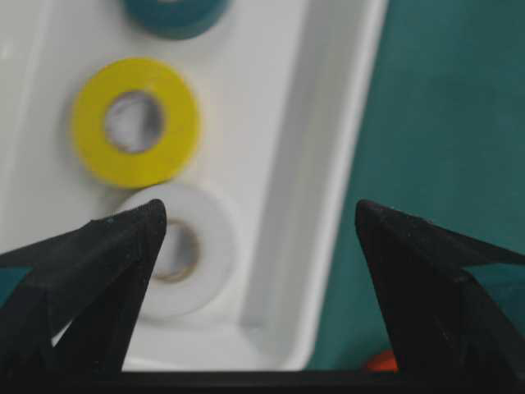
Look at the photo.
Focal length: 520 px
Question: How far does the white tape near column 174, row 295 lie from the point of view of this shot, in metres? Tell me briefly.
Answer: 0.300 m from the camera.

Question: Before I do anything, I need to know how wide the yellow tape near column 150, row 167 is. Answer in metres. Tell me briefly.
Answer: 0.073 m or so.

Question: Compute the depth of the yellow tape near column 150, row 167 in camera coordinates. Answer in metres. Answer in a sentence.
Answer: It's 0.301 m away.

